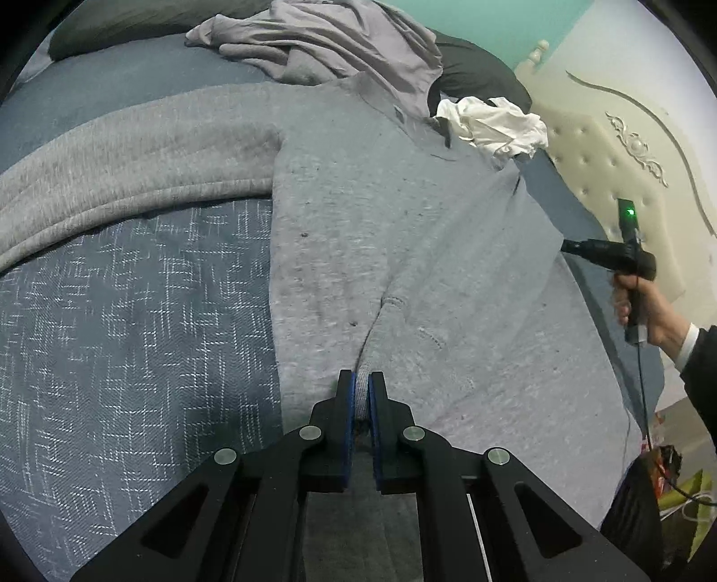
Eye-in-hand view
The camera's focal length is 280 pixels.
Determine the distance from the point at (337, 444) to the point at (357, 206). Report lengths in centimeters. Round it. Spell it out.

Fifteen centimetres

Report the depth value at the point at (337, 444). Report lengths in centimeters. Round it. Spell it out.

Eight centimetres

Can you estimate how far the point at (198, 338) is from the point at (468, 254)? Report lengths in centimeters. Round it. Spell it out.

Twenty-one centimetres

